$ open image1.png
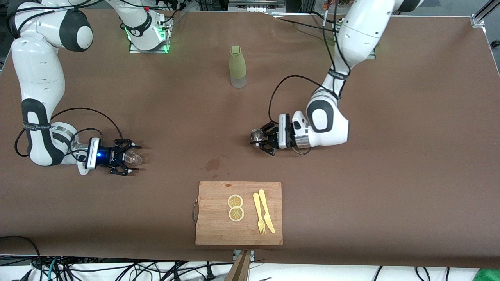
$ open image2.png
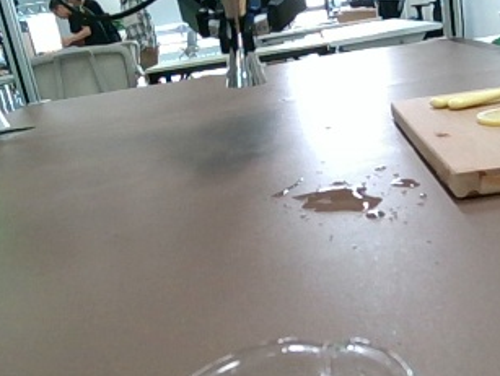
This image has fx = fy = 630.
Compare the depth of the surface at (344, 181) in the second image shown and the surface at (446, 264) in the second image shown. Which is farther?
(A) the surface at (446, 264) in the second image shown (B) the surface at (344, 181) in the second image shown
(B) the surface at (344, 181) in the second image shown
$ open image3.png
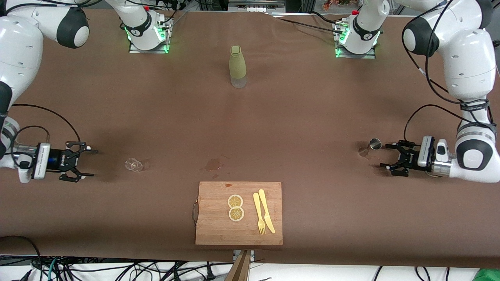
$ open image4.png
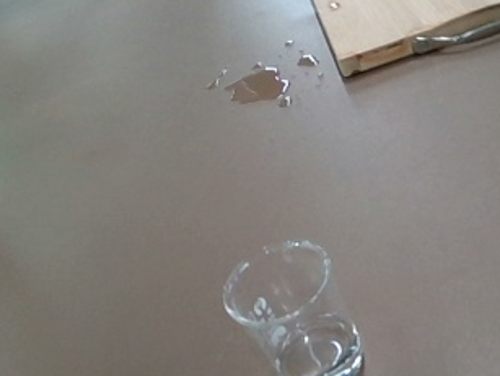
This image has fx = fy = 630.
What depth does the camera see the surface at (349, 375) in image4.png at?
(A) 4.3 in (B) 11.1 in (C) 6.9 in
(B) 11.1 in
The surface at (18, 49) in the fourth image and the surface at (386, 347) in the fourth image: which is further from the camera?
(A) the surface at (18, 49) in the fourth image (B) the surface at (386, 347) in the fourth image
(A) the surface at (18, 49) in the fourth image
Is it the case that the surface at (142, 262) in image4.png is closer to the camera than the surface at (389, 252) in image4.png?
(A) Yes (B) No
(B) No
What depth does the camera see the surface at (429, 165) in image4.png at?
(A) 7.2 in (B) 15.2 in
(B) 15.2 in
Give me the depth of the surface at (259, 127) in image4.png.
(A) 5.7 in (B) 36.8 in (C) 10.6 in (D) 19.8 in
(D) 19.8 in
